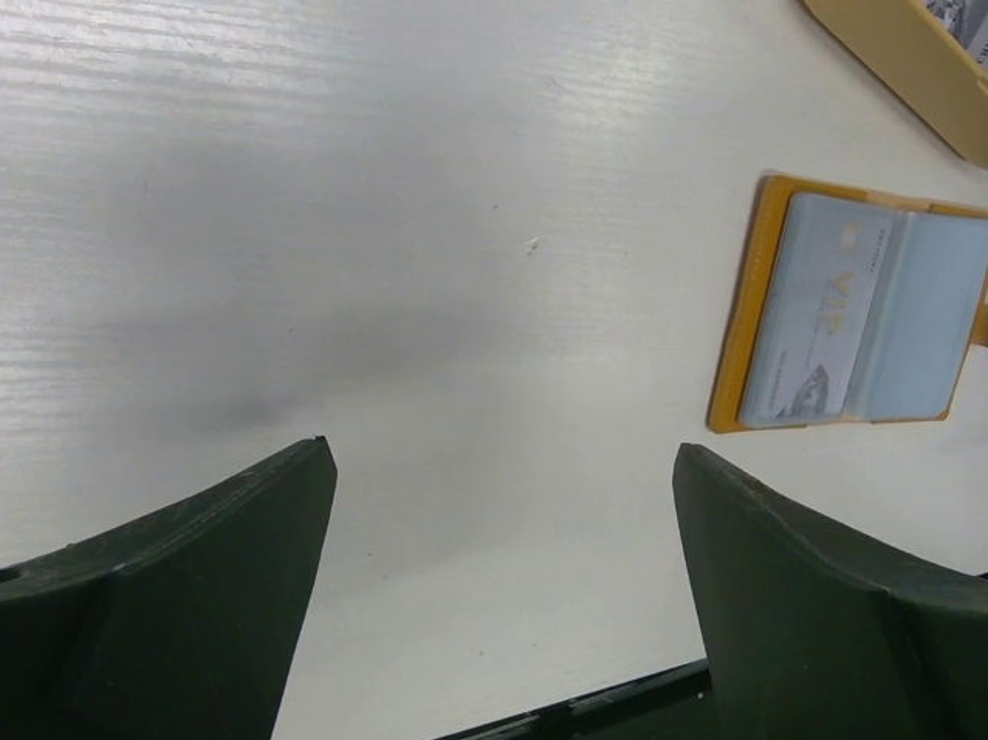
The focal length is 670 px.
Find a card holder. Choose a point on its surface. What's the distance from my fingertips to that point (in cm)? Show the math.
Where the fingertips would meet: at (505, 454), depth ≈ 14.9 cm
Card holder: at (861, 316), depth ≈ 28.4 cm
Forward = object depth − fingertip depth = 28.4 − 14.9 = 13.5 cm
Right of the fingertips ≈ 14.7 cm
Down from the fingertips ≈ -4.3 cm
Distance = √(forward² + right² + down²) = √(13.5² + 14.7² + (-4.3)²) = 20.4 cm
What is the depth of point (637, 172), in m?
0.23
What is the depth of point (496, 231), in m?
0.21
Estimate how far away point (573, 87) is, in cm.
20.6
